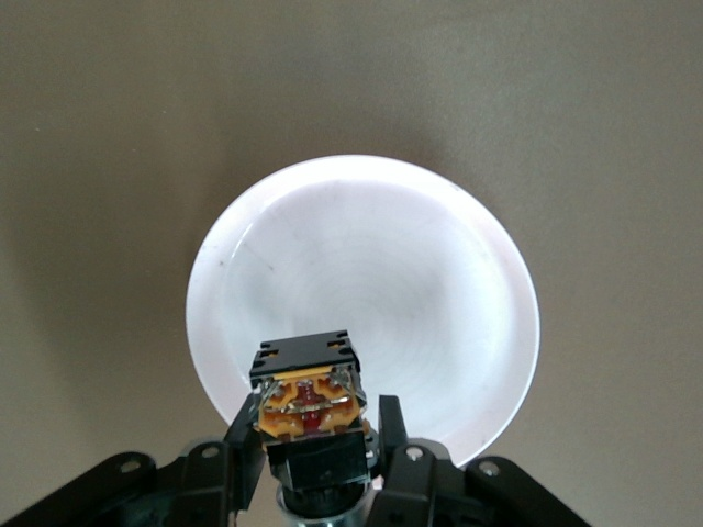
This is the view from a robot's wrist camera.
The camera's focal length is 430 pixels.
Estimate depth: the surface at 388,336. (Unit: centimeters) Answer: 23.6 centimeters
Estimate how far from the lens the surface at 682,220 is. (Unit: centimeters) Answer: 20.5 centimeters
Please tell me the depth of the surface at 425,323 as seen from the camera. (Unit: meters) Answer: 0.231 meters
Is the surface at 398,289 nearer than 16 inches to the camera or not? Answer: yep
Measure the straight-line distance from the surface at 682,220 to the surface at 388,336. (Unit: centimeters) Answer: 15.7 centimeters
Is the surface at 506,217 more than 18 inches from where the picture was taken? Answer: nope
